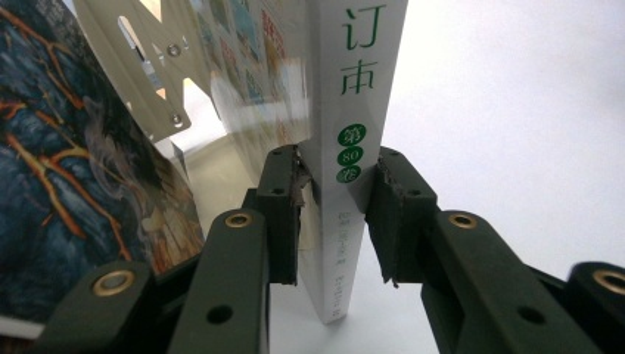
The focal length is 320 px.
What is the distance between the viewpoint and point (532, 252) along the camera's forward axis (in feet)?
0.706

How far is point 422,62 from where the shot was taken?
0.353 m

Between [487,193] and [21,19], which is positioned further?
[487,193]

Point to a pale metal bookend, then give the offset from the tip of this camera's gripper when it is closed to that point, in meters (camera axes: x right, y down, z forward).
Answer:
(148, 59), offset (-0.127, -0.090, 0.114)

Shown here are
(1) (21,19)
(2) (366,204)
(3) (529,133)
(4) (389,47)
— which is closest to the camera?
(4) (389,47)

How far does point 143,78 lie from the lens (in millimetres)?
233

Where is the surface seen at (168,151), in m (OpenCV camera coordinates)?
(-0.128, -0.022, 0.286)

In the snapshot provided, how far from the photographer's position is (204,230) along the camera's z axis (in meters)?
0.244

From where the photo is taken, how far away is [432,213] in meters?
0.078

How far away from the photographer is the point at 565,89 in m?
0.311

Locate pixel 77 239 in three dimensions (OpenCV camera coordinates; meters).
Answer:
(-0.081, 0.022, 0.110)

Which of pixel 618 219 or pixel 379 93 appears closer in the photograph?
pixel 379 93

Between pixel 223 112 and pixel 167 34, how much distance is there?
7.1 cm

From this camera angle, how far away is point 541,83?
0.319 meters

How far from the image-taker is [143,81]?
0.234 meters

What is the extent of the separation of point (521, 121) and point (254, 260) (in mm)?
312

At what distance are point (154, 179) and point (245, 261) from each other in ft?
0.528

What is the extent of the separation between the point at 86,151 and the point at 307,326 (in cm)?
15.3
